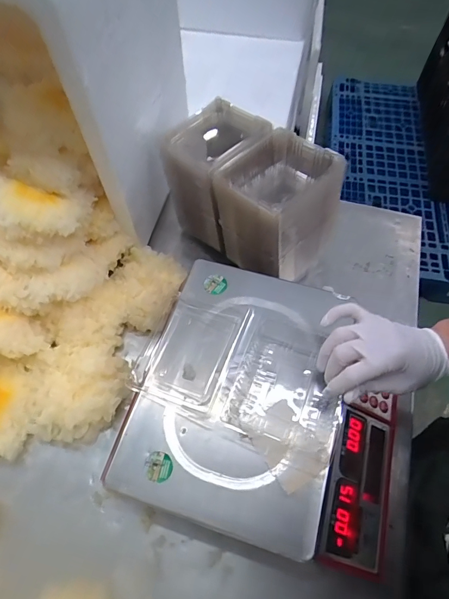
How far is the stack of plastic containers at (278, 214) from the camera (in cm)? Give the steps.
Edges: (280, 128), (281, 279)
Actual size ~ 20.9 cm
Size in the image = sqrt((281 - 280)**2 + (279 - 128)**2) = 151 px
Focal length ~ 380 px
Depth = focal length * actual size / size in the image = 380 * 20.9 / 151 = 52.6 cm
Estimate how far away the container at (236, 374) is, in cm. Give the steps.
Edges: (136, 361), (331, 452)
Actual size ~ 24.5 cm
Size in the image = sqrt((331 - 136)**2 + (452 - 361)**2) = 215 px
Depth = focal length * actual size / size in the image = 380 * 24.5 / 215 = 43.3 cm
